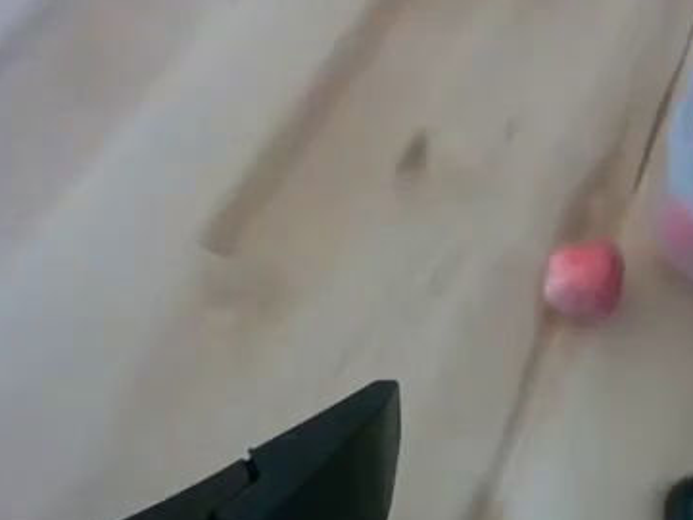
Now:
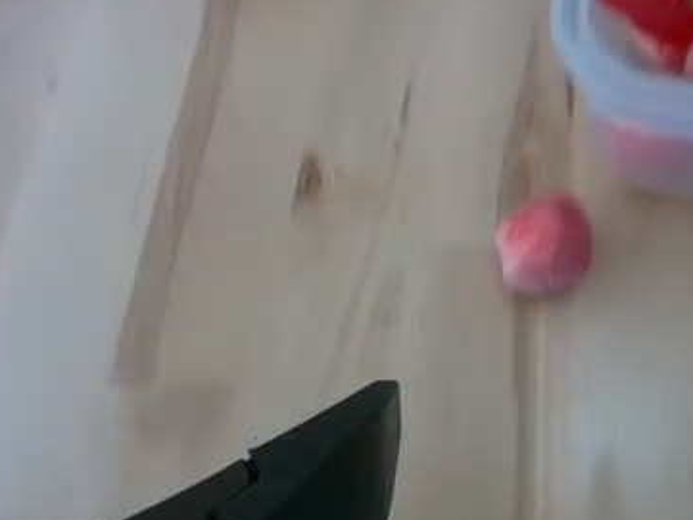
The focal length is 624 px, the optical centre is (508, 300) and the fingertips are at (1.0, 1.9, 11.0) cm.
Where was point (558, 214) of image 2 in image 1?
[607, 258]
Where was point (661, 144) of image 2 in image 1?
out of view
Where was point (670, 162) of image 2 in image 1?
out of view
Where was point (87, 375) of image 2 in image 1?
[177, 232]
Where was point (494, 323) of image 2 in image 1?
[522, 327]
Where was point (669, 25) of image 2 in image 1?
out of view
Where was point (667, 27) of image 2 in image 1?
out of view
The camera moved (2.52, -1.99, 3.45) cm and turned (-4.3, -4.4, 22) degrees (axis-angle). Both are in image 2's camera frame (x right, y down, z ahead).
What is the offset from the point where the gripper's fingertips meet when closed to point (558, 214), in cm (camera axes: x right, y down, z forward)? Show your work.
In image 1: (607, 258)
Lens distortion: small
Without the rotation = (607, 258) rotated by (4.3, 4.4, -22) degrees = (624, 167)
Disparity in x = 624 − 558 = 66 px
Pixels from centre = 624 − 508 = 116 px
Depth = (focal length × move right − pixels from centre × move ahead) ÷ disparity = (624 × 2.52 − 116 × 3.45) ÷ 66 = (1572.48 − 400.2) ÷ 66 = 1172.28 ÷ 66 = 17.8 cm
Right of the camera = (x − centre x) × depth ÷ focal length = (558 − 508) × 17.8 ÷ 624 = 1.4 cm
Down from the camera = (y − centre y) × depth ÷ focal length = (214 − 300) × 17.8 ÷ 624 = -2.5 cm
From the fingertips = (right, down, depth) − fingertips = (1.4, -2.5, 17.8) − (1.0, 1.9, 11.0) = (0.4, -4.4, 6.8) cm
Would closing now pinch that exact spot? no
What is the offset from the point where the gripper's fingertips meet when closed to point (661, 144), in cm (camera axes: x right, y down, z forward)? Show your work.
In image 1: out of view, so can't triangulate
Depth ≈ 16.4 cm
Right of the camera = (x − centre x) × depth ÷ focal length = (661 − 508) × 16.4 ÷ 624 = 4.0 cm
Down from the camera = (y − centre y) × depth ÷ focal length = (144 − 300) × 16.4 ÷ 624 = -4.1 cm
From the fingertips = (right, down, depth) − fingertips = (4.0, -4.1, 16.4) − (1.0, 1.9, 11.0) = (3.0, -6.0, 5.4) cm
Would closing now pinch that exact spot? no
